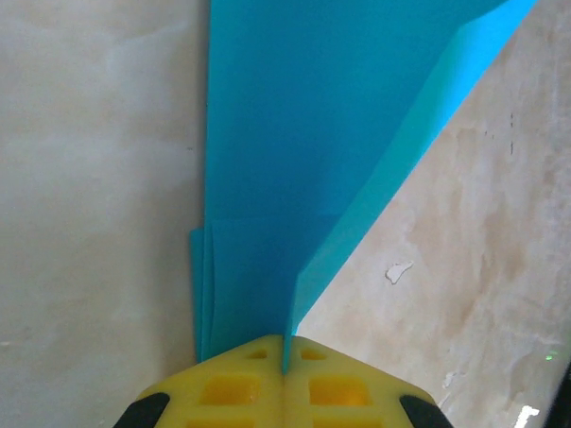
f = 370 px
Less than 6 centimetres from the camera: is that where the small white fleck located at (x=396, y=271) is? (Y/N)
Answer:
N
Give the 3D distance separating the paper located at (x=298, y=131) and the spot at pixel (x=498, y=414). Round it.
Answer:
approximately 22 centimetres
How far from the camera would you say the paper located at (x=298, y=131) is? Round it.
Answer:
approximately 9 centimetres
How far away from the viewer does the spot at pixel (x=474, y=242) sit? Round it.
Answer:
approximately 17 centimetres
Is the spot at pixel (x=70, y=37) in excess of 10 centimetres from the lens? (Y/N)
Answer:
N
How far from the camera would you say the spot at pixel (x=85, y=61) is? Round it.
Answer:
approximately 6 centimetres
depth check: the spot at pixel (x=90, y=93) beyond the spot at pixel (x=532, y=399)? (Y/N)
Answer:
N
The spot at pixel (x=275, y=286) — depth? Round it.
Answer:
approximately 9 centimetres
